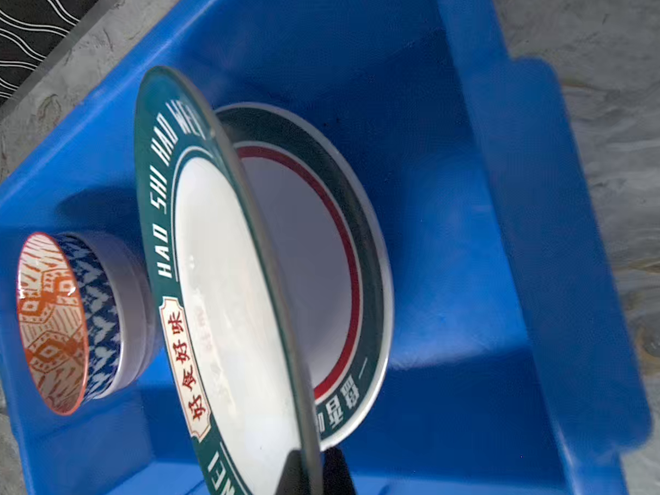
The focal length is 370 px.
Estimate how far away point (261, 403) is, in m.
0.147
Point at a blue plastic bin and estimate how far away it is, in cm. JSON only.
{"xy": [348, 33], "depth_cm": 17.2}
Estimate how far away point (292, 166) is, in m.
0.179
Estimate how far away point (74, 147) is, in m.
0.208
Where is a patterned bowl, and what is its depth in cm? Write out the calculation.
Pixel: (79, 289)
Edge pixels: (70, 233), (101, 397)
Span in pixels = sqrt((101 - 70)^2 + (397 - 233)^2) = 167 px
Physical span: about 10.3 cm
Distance from the camera = focal length * physical span / span in pixels = 370 * 10.3 / 167 = 22.8 cm
